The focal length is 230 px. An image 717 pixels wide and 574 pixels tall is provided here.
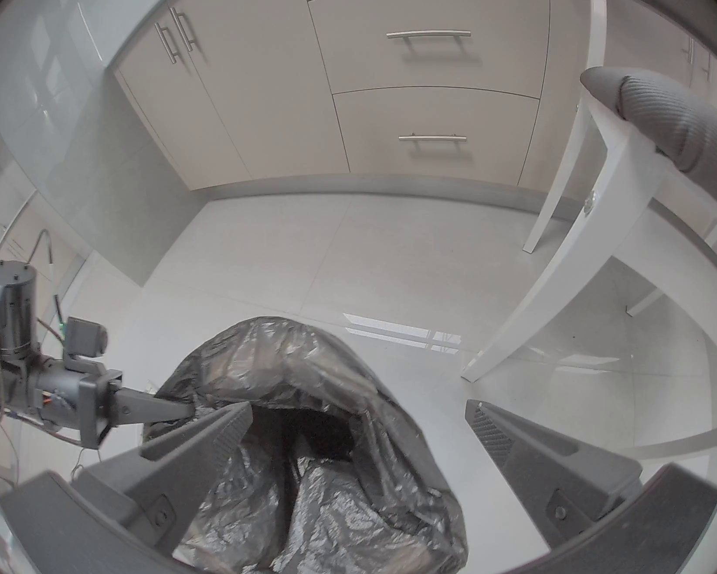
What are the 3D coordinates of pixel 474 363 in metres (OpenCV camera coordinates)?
(0.179, 0.116, 0.312)

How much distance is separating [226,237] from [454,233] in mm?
759

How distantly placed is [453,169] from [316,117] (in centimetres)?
36.9

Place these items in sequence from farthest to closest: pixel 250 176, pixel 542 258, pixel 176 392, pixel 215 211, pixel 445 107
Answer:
pixel 215 211, pixel 250 176, pixel 542 258, pixel 445 107, pixel 176 392

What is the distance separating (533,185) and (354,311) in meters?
0.548

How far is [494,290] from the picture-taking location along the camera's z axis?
0.459m

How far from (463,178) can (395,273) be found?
1.012 ft

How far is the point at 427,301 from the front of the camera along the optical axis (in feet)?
1.563

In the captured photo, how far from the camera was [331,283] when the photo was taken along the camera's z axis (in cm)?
54.6

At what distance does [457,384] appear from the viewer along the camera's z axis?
0.374 meters

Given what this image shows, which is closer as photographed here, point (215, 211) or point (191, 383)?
point (191, 383)

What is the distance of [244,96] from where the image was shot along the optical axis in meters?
0.454

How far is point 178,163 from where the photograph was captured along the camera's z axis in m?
0.694

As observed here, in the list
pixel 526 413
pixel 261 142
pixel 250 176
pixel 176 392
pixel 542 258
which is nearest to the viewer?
pixel 176 392

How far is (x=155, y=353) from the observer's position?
0.516m

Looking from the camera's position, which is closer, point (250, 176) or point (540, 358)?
point (540, 358)

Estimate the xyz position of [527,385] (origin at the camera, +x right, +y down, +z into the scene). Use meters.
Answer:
(0.321, 0.183, 0.343)

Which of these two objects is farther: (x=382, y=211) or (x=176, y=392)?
(x=382, y=211)

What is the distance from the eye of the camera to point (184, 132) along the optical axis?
22.42 inches

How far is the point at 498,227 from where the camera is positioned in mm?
556

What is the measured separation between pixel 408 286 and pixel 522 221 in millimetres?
411

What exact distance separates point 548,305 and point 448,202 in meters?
0.576

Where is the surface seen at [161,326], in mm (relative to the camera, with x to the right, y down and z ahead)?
(-633, 121, 572)
